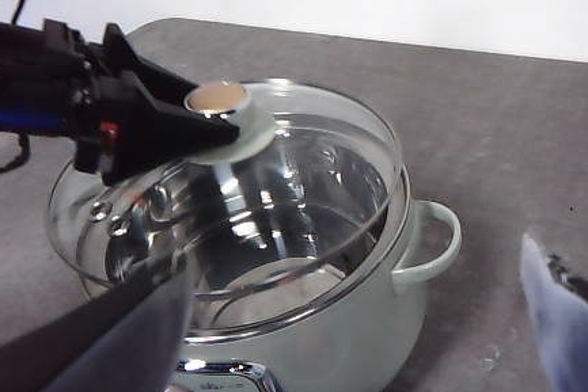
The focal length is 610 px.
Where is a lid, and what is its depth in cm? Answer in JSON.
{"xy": [273, 206], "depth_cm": 51.8}
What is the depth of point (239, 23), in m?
1.025
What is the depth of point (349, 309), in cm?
36.2
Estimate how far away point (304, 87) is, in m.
0.480
